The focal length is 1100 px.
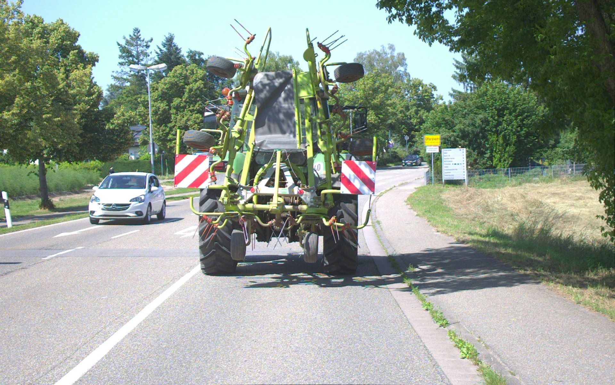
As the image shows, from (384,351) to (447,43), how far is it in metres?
12.4

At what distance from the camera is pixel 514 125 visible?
68679 mm

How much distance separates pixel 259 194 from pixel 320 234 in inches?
37.3

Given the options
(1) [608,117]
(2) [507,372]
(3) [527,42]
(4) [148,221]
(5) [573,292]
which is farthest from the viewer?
(4) [148,221]

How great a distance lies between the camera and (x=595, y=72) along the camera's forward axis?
15.0 metres

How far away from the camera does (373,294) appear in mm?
13838

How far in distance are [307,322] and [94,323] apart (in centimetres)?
215

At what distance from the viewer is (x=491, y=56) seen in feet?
62.4

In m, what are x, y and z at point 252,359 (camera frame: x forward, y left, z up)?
(8.98, 0.44, -1.39)

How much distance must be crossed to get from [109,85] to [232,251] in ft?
120

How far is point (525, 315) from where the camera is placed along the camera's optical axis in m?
11.1

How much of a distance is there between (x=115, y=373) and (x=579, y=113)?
10759 mm

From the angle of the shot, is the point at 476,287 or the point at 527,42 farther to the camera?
the point at 527,42

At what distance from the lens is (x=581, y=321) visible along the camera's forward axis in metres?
10.5

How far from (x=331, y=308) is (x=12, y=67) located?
33.5m

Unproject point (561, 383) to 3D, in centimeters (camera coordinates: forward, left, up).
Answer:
(774, -181, -136)

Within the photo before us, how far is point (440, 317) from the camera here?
37.4 ft

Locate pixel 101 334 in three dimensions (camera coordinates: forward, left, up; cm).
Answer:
(1032, 192, -136)

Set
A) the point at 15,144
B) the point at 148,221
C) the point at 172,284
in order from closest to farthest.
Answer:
the point at 172,284 → the point at 148,221 → the point at 15,144

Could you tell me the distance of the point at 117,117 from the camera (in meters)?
50.7

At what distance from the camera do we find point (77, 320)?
11.4 meters

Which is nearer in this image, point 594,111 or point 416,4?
point 594,111
